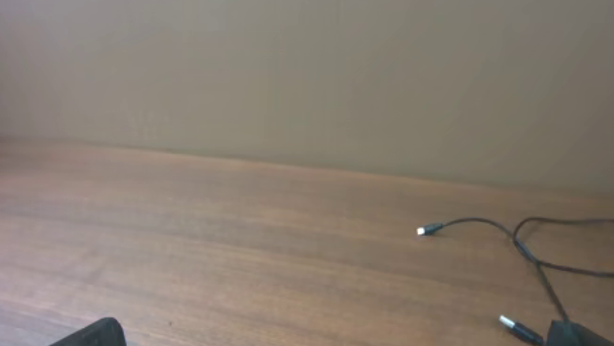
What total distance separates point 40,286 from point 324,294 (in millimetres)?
279

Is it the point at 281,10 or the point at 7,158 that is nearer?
the point at 281,10

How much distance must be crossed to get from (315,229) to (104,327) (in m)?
0.43

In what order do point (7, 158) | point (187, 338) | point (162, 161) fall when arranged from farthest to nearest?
point (7, 158)
point (162, 161)
point (187, 338)

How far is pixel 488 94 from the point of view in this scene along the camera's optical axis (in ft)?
1.84

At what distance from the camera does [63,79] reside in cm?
82.6

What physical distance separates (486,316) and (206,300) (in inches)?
9.81

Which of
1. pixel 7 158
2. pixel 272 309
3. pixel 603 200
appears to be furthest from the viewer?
pixel 7 158

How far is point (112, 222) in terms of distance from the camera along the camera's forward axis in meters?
0.56

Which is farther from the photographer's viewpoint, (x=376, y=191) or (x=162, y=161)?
(x=162, y=161)

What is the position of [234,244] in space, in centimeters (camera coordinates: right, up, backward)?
(-7.9, -8.0, -49.7)

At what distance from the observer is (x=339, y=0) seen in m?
0.59

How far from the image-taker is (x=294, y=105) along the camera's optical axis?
0.67 meters

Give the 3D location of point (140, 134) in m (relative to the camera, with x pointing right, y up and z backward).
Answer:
(-0.292, 0.068, -0.808)

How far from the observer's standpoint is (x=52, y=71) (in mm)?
828

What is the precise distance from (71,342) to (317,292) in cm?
34.3

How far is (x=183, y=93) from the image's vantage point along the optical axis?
0.74 m

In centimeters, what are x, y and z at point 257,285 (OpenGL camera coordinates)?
(-4.6, -10.8, -42.6)

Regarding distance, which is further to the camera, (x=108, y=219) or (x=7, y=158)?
(x=7, y=158)

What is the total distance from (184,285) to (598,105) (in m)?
0.52

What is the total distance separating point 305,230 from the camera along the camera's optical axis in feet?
1.69

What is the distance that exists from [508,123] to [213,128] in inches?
18.00

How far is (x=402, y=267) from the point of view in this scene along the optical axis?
17.10 inches
